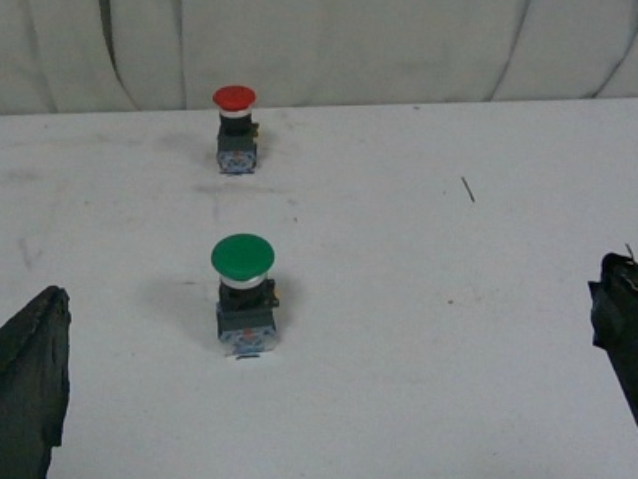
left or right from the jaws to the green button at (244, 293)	Left.
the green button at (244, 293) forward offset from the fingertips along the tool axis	22 cm.
